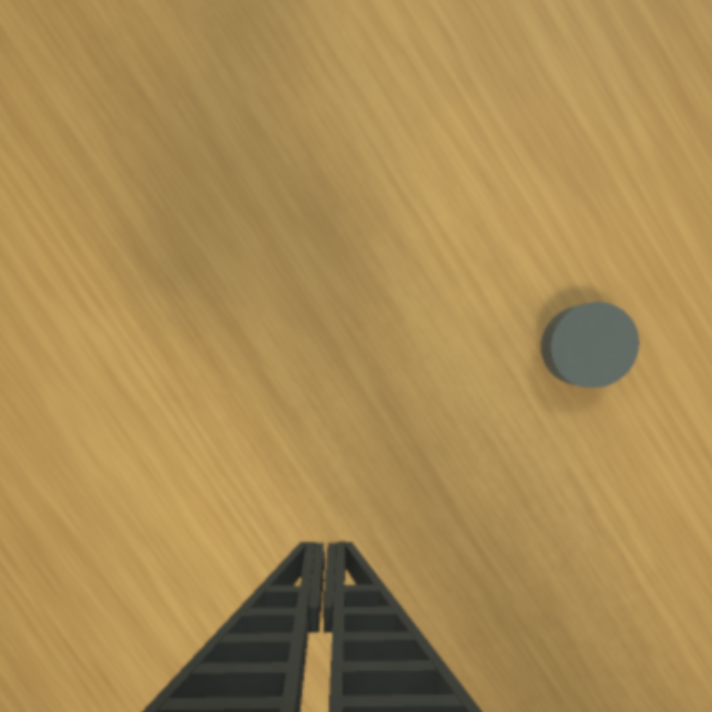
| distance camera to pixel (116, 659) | 0.262 m |
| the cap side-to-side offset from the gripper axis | right by 0.105 m |
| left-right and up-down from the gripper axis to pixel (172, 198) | left by 0.074 m; up by 0.093 m |
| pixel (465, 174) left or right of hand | right |
